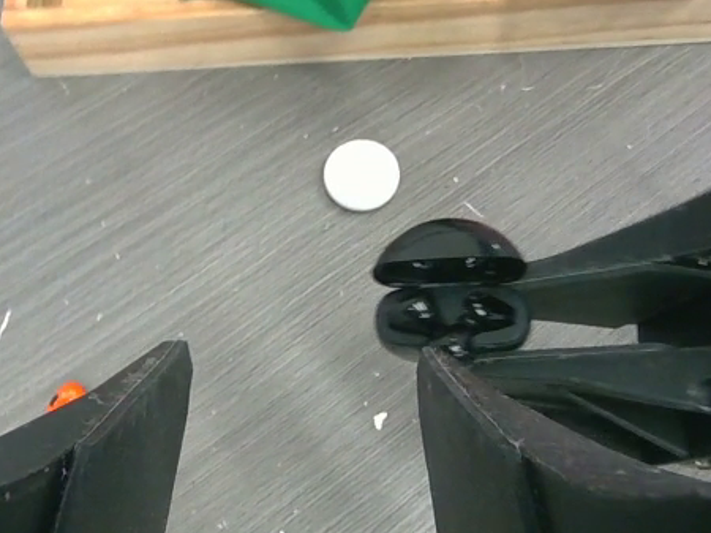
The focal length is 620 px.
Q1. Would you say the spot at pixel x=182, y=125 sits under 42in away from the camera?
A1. Yes

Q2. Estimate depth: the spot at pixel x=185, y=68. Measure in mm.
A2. Approx. 455mm

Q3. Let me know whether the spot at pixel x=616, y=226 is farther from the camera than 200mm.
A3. Yes

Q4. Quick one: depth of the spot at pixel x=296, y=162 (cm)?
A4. Approx. 42.7cm

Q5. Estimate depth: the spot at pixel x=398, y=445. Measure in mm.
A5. Approx. 353mm

